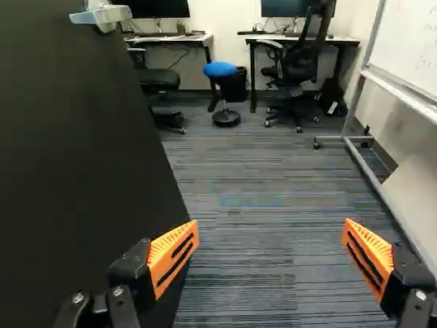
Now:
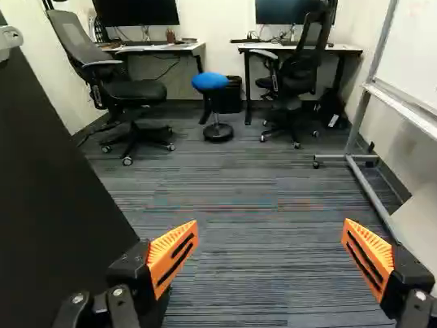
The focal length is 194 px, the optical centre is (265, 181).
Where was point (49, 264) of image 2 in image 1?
[133, 176]
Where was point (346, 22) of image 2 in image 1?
[345, 15]
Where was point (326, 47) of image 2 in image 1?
[327, 38]
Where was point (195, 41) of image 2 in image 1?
[203, 33]
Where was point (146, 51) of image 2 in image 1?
[160, 42]
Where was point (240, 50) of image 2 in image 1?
[246, 41]
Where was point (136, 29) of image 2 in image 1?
[148, 22]
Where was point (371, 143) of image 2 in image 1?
[367, 127]
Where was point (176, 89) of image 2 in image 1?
[186, 78]
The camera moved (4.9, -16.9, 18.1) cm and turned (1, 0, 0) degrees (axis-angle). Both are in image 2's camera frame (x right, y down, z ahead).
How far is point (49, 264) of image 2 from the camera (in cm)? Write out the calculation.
Match in image 1: (133, 176)
Lens distortion: too large to triangulate
Depth by eye: about 36.9 cm
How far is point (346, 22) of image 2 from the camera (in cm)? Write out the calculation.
Match in image 1: (345, 15)
Lens distortion: small
Corrected for the turn = (345, 15) rotated by (-1, 0, 0) degrees = (344, 21)
Shift in x = 344 - 346 = -2 px, too small to triangulate
Depth by eye: about 215.6 cm
